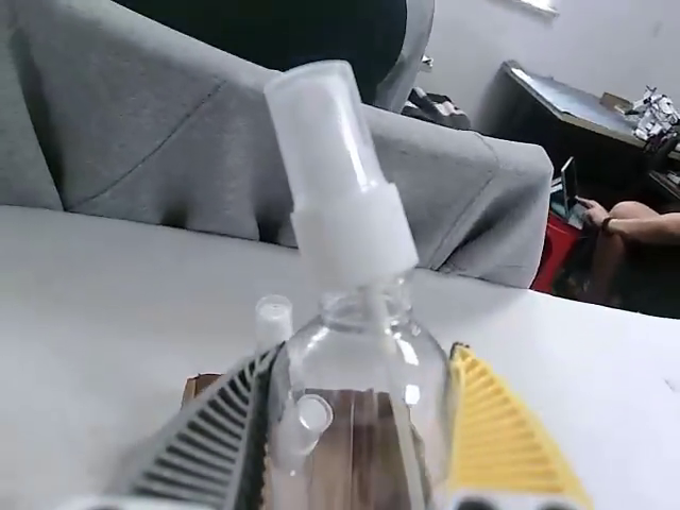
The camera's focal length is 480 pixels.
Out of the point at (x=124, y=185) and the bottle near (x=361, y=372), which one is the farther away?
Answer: The point at (x=124, y=185)
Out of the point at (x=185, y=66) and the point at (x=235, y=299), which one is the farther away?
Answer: The point at (x=235, y=299)
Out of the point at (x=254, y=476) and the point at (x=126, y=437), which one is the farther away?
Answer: The point at (x=126, y=437)
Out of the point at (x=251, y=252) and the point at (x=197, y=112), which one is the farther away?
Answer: The point at (x=251, y=252)
